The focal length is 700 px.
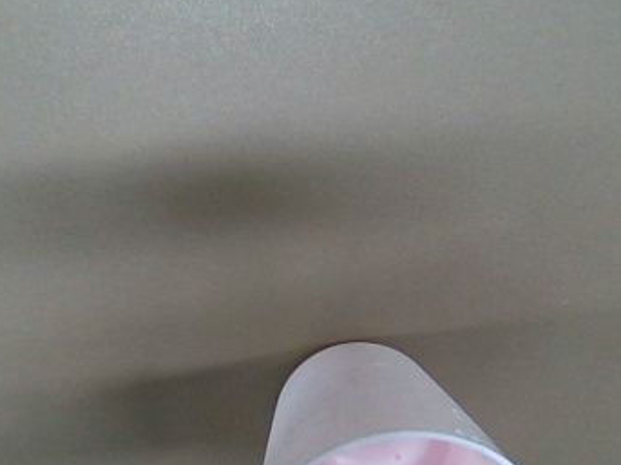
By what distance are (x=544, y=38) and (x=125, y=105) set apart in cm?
13.3

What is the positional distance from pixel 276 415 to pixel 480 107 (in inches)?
4.75

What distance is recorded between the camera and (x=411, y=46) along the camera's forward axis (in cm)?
22.4

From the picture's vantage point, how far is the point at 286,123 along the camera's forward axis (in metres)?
0.23

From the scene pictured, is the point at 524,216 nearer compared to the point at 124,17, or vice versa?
the point at 124,17

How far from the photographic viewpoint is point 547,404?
259 mm

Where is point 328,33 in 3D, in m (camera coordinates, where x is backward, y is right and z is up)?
(-0.221, 0.005, 0.062)

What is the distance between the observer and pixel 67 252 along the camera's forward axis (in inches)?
9.00

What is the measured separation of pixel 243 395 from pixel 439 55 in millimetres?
132

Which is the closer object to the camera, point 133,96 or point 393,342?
point 133,96

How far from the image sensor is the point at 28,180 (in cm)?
22.2

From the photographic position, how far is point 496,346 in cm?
25.2

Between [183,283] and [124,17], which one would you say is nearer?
[124,17]

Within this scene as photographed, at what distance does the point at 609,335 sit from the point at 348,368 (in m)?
0.10

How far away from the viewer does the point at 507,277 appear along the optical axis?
24.6cm

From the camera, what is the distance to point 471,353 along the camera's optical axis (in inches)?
9.89

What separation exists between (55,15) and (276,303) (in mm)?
116

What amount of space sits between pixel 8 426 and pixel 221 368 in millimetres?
80

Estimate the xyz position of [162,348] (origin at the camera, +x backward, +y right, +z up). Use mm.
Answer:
(-240, -52, -40)

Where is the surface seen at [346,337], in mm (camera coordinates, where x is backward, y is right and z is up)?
(-245, 12, -37)

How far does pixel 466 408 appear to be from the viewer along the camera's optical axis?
0.841 ft
